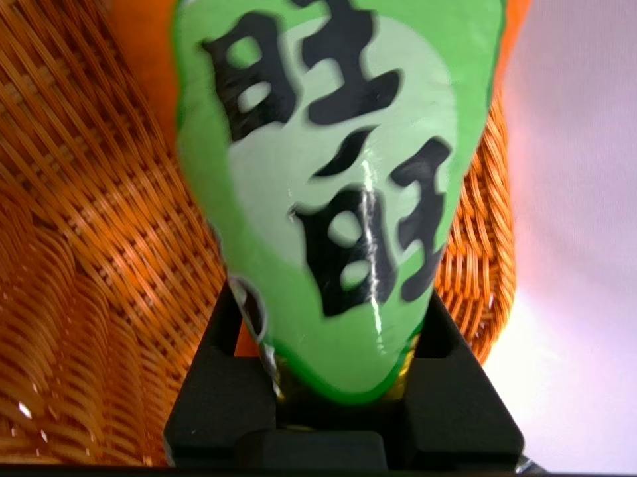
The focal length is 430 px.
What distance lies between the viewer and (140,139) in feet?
0.521

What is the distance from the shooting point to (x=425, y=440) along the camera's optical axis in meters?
0.064

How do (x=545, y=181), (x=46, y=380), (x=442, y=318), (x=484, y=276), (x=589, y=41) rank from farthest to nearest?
(x=484, y=276) → (x=545, y=181) → (x=589, y=41) → (x=46, y=380) → (x=442, y=318)

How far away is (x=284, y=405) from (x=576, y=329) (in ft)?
0.836

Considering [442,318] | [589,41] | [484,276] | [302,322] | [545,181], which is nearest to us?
[302,322]

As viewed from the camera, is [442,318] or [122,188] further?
[122,188]

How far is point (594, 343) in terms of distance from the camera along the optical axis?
0.890 feet

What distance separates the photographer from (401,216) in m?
0.056

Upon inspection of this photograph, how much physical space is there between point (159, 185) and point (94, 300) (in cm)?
5.1

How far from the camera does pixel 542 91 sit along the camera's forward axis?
17.1cm

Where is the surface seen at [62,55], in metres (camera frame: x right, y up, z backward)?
(-0.085, 0.061, -0.135)

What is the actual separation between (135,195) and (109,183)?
0.036 feet

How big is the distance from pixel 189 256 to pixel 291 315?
13.6 cm

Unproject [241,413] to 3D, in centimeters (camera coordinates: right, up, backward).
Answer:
(-1.2, -2.7, -6.6)

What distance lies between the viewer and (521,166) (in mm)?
197

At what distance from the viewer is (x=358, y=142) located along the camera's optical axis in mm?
51

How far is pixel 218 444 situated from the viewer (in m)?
0.061

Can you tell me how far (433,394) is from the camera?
0.235 feet

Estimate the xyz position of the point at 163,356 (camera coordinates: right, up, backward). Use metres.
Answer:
(-0.072, -0.055, -0.193)

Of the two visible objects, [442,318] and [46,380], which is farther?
[46,380]

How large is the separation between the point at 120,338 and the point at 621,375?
0.970ft

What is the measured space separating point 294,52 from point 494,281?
0.678 ft
